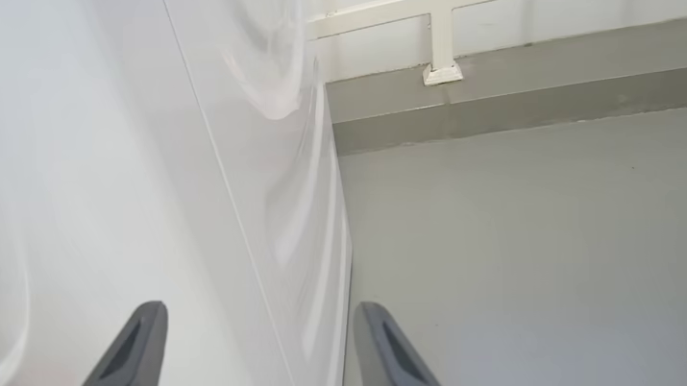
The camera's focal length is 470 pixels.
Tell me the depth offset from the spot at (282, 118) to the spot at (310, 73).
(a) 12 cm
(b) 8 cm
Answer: a
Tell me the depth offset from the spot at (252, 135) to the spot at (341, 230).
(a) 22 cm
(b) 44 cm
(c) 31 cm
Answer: c
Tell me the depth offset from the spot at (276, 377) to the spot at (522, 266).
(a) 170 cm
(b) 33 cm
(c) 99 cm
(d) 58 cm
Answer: b
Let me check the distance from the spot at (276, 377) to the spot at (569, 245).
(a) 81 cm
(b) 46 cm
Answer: b
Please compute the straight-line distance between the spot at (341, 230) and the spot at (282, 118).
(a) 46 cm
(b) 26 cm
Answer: b
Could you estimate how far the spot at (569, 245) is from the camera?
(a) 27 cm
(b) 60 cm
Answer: b
